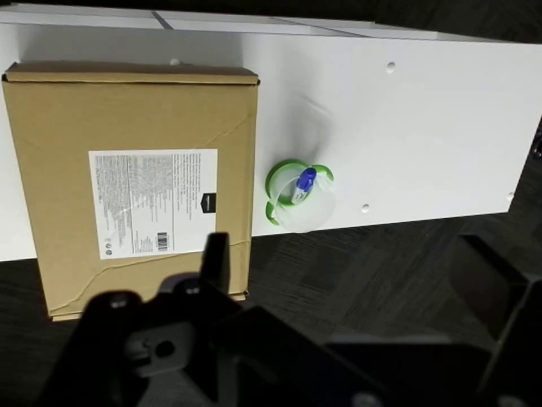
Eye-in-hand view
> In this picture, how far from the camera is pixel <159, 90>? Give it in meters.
0.432
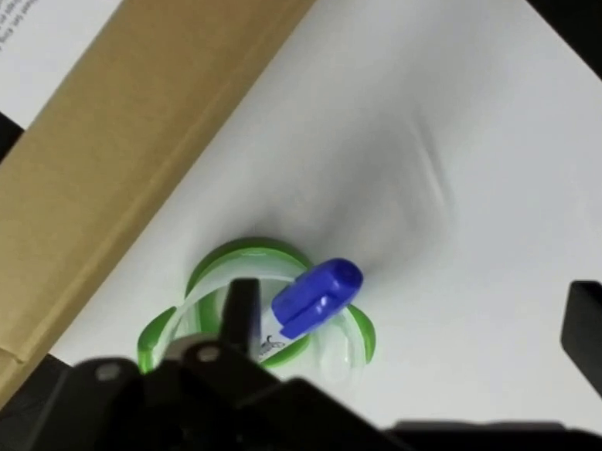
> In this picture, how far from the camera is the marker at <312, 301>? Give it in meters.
0.205
